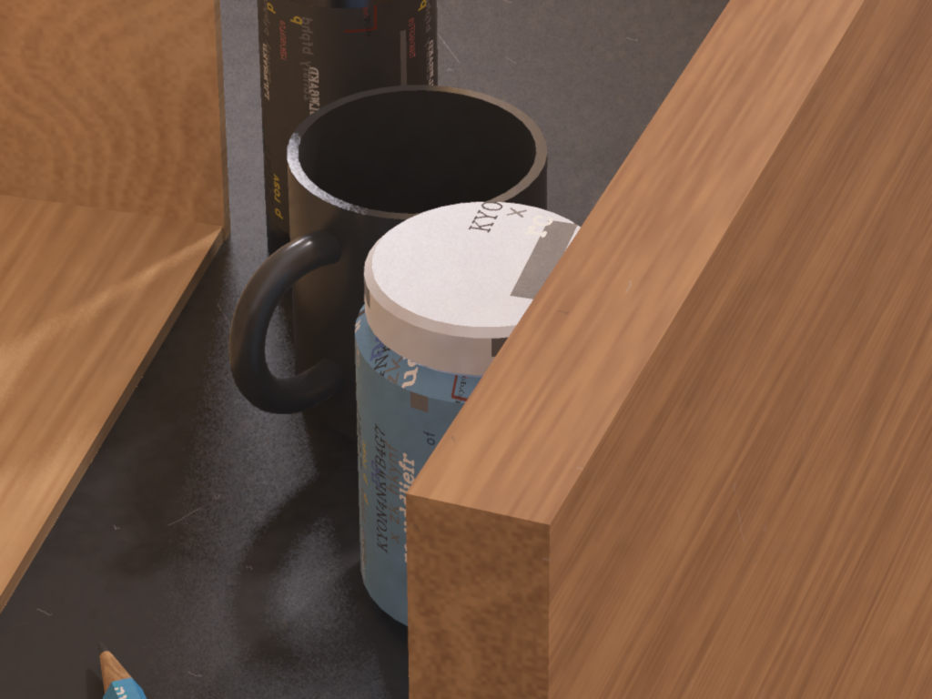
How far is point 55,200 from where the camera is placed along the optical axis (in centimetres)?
119.3

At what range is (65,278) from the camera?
1.158m

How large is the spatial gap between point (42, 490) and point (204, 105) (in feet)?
0.483

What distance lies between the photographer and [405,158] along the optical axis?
112.1 cm

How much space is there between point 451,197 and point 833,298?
0.490m

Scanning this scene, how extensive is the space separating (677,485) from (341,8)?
0.557 m

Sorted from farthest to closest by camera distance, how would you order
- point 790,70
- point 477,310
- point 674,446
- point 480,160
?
point 480,160, point 477,310, point 790,70, point 674,446

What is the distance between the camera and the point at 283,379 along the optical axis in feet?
3.537

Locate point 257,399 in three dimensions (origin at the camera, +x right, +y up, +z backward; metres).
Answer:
(-0.057, -0.013, -1.065)

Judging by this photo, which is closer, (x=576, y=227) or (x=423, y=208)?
(x=576, y=227)

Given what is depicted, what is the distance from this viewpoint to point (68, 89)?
1.169 m

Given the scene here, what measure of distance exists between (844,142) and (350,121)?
49.0 cm

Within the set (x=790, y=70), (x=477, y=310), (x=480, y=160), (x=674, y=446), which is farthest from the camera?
(x=480, y=160)

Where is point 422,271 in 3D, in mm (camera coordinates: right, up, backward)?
(-11, 20, -983)

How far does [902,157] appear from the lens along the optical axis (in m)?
0.674

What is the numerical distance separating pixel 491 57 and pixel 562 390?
75.1cm

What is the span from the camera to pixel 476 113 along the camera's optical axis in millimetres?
1108

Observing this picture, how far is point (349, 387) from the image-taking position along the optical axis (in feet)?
3.574

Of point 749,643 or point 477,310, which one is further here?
point 477,310

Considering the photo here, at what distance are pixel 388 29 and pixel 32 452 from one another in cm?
15.8

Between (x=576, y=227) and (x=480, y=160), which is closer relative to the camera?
(x=576, y=227)

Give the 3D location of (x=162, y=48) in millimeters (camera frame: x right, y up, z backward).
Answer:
(-89, 88, -1152)

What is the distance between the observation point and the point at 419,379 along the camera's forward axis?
975mm
